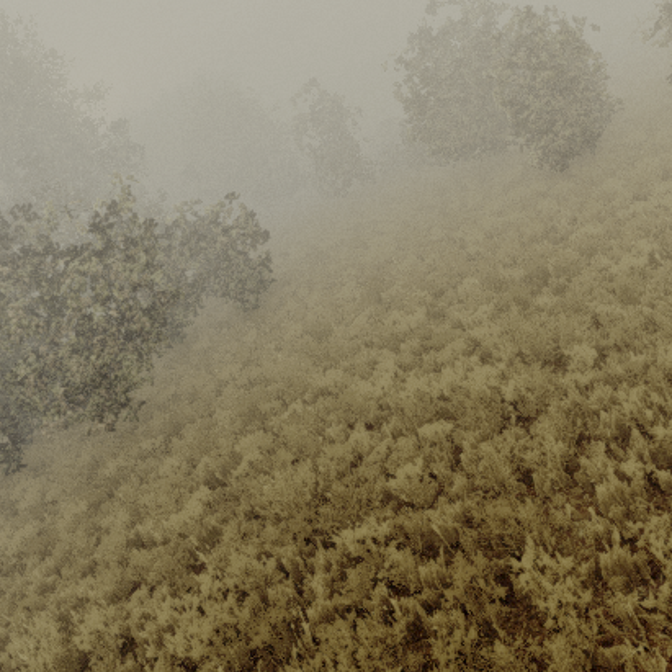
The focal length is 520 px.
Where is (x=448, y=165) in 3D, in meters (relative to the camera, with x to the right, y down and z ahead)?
(5.91, -8.97, 26.64)

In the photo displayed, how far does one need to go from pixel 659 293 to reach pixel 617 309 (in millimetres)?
663

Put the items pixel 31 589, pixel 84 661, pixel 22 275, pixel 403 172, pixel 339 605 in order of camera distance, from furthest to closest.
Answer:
1. pixel 403 172
2. pixel 22 275
3. pixel 31 589
4. pixel 84 661
5. pixel 339 605

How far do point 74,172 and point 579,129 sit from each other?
80.6 feet

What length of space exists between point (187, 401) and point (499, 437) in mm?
8645

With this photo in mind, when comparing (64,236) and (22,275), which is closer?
(22,275)

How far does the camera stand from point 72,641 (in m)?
6.97

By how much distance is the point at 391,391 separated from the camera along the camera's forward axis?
849 cm

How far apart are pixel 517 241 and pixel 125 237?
8.79 m

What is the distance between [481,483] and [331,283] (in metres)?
11.8

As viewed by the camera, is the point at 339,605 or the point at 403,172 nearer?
the point at 339,605

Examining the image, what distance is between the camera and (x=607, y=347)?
7609mm

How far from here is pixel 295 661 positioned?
544 centimetres

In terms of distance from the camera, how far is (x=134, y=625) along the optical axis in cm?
691

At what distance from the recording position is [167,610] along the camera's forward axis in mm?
6420

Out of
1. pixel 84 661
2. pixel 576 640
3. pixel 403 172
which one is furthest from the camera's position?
pixel 403 172

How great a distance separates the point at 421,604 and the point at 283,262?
769 inches

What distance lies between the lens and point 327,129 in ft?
97.6

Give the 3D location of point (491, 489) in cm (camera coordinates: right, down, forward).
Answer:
(174, 169, 613)

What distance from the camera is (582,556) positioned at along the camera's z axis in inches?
203

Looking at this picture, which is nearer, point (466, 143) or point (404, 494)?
point (404, 494)

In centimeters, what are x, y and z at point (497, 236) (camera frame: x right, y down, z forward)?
(391, -245, 1252)
